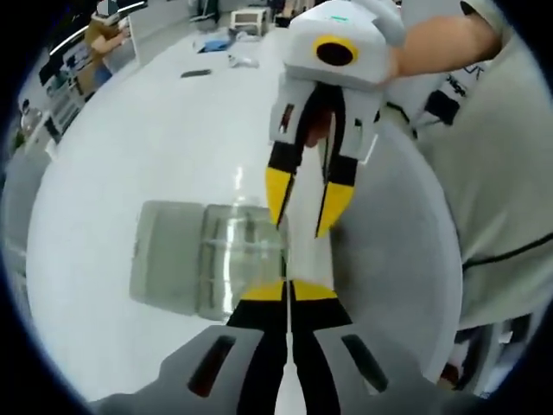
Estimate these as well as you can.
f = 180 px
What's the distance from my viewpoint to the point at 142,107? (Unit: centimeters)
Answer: 39.7 centimeters
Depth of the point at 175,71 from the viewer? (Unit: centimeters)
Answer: 50.9 centimeters
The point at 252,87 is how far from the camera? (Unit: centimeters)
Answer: 46.7 centimeters
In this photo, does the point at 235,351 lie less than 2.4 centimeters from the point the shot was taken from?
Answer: nope
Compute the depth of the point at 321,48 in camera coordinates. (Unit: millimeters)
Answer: 82 millimeters
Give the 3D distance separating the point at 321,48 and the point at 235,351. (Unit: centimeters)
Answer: 15.5 centimeters
